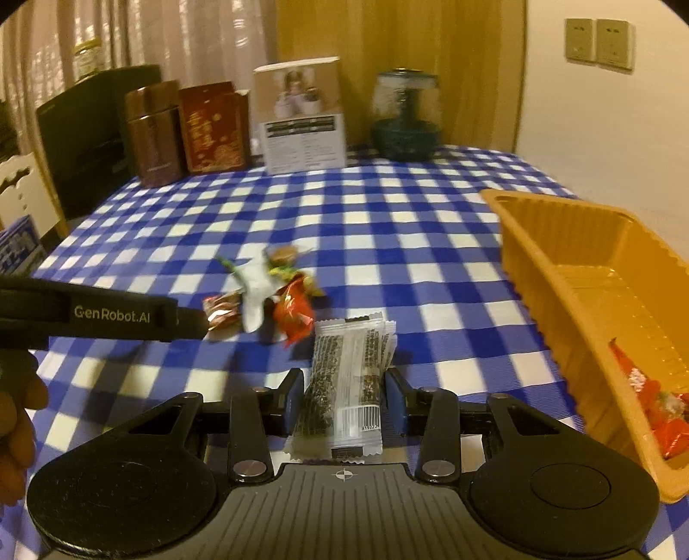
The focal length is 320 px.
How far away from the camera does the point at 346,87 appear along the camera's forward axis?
0.52 metres

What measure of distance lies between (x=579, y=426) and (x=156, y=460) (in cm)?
21.2

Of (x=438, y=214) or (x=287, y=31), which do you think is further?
(x=287, y=31)

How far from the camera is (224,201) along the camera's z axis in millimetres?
418

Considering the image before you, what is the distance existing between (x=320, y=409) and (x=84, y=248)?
1.393 feet

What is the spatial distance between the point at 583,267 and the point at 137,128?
0.69 m

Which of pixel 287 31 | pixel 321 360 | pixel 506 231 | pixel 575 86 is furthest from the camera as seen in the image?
pixel 287 31

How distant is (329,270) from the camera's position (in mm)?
281

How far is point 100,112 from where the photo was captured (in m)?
0.52

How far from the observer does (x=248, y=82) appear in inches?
44.87

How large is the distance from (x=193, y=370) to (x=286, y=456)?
0.314 ft

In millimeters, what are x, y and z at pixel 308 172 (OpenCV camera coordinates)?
(-53, -199, 483)

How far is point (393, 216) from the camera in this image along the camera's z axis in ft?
1.17

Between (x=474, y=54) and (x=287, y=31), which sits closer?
(x=287, y=31)

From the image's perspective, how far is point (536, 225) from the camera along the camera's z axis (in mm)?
258

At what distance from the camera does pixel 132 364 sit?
200mm

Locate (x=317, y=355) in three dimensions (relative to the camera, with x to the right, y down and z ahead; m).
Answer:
(-0.012, 0.027, 0.149)

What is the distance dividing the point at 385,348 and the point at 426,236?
0.20m

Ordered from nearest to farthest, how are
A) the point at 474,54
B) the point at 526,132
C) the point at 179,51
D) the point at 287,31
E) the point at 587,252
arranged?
the point at 587,252
the point at 287,31
the point at 474,54
the point at 526,132
the point at 179,51

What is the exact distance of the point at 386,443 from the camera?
5.71 inches

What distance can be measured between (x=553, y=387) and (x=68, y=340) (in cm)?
38.9

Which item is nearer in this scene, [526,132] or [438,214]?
[438,214]

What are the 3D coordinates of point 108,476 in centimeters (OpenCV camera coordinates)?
(-4.7, 3.6, 4.4)
